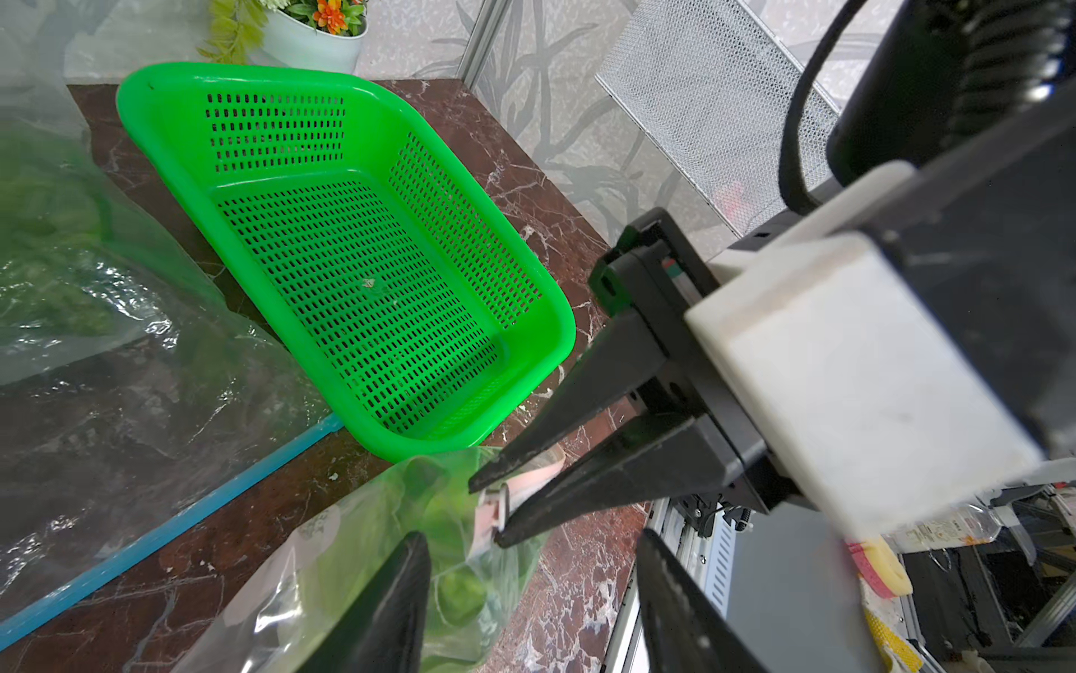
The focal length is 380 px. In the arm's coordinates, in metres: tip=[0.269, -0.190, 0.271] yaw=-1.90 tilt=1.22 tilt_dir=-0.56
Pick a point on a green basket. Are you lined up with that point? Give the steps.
Green basket: pixel (245, 74)
Where the gripper would land, going straight down: (345, 622)
Error right in the picture ≈ -0.212 m
Error up in the picture ≈ 0.363 m
Picture right, in the arm's axes = (cos(yaw), sin(yaw)) = (cos(-1.90), sin(-1.90)) = (-0.323, -0.946)
Picture up, in the arm's axes = (-sin(yaw), cos(yaw)) = (0.946, -0.323)
Move = error right × picture right + error up × picture up = -0.212 × (-0.323, -0.946) + 0.363 × (0.946, -0.323) = (0.412, 0.083) m
Target = tip + move = (0.269, -0.190) + (0.412, 0.083) = (0.681, -0.107) m
Distance to move = √(0.412² + 0.083²) = 0.420 m
Lined up (within 0.02 m)? 0.420 ≥ 0.02, so no
